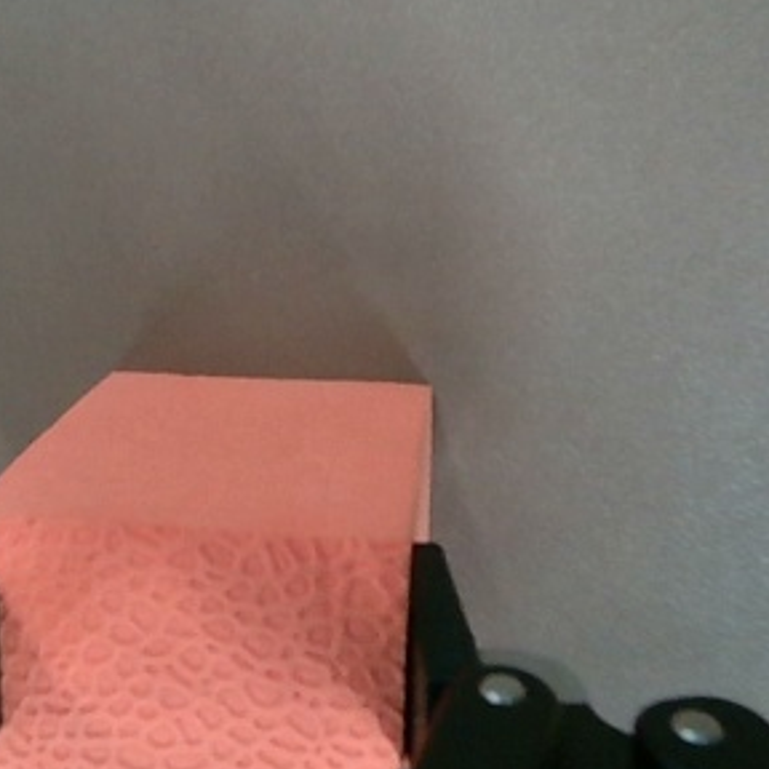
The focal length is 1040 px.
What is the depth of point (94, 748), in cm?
14.0
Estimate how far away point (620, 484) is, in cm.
18.0
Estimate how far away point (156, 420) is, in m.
0.172
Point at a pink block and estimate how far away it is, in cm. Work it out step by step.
Location: (193, 548)
Endpoints: (1, 620), (404, 620)
Size in pixels = 404 - 1 = 403 px
True size ≈ 5.4 cm
Distance from the camera = focal length × true size / size in pixels = 1040 × 5.4 / 403 = 13.9 cm
